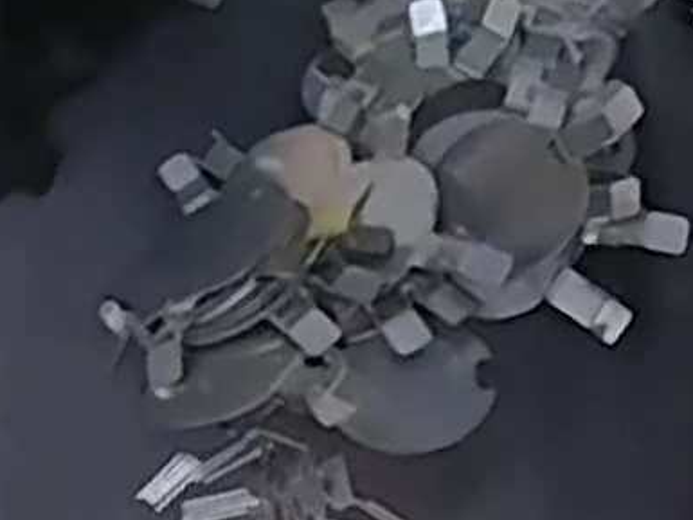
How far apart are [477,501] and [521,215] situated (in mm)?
109

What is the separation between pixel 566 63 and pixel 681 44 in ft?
0.294

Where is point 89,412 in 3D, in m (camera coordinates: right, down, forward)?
(-0.086, 0.052, 0.492)

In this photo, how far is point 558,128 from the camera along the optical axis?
490mm

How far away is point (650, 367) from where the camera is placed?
45.3cm

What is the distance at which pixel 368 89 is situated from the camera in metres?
0.548

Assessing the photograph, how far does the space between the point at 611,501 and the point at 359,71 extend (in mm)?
212

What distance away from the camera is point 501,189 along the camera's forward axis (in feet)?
1.604

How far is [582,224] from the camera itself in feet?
1.574

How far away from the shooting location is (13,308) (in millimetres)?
545

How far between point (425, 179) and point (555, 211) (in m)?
0.049

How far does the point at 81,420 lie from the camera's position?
49.2 centimetres

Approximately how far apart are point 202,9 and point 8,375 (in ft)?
0.714

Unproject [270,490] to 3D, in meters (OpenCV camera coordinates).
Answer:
(-0.023, 0.072, 0.449)

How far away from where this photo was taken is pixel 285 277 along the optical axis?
48.2 cm

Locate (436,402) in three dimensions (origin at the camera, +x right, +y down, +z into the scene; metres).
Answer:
(0.030, 0.047, 0.463)

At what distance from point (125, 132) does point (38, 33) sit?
0.053 metres

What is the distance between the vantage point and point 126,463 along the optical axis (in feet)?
1.537
